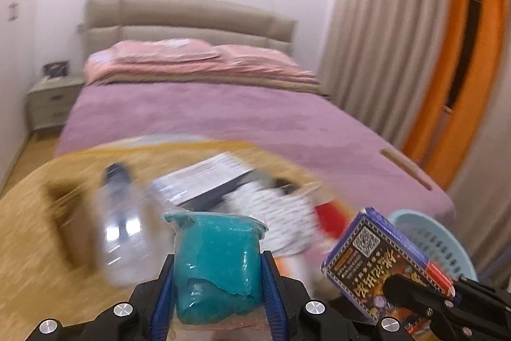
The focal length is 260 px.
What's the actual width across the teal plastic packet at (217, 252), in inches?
~1.5 in.

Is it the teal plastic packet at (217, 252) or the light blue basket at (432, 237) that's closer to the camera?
The teal plastic packet.

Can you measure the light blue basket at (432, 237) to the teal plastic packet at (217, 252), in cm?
~58.7 cm.

